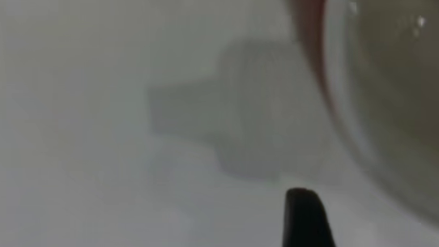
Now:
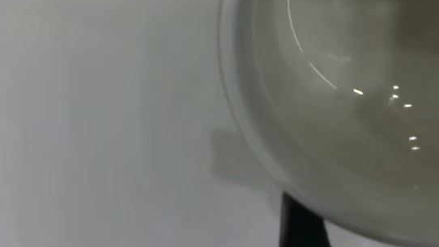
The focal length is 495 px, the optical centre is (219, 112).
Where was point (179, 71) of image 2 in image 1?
out of view
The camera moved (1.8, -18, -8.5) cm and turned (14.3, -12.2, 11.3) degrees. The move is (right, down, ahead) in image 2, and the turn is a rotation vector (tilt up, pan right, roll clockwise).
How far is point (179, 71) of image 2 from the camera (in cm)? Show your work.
Match in image 1: out of view, so can't triangulate
Depth ~ 20.8 cm
